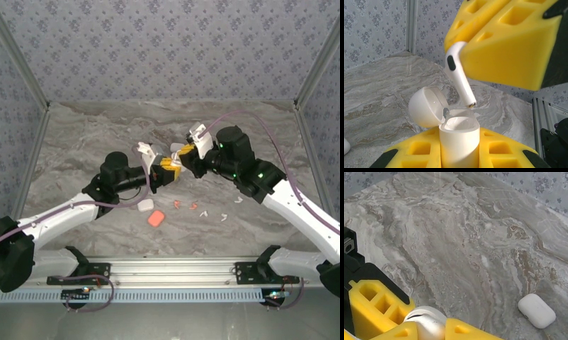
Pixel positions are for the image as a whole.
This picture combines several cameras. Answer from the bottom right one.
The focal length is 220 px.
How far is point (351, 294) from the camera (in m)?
0.123
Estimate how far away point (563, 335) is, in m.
0.369
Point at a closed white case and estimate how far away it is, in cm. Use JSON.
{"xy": [536, 310], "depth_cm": 37.9}
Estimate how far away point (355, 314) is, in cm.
12.8
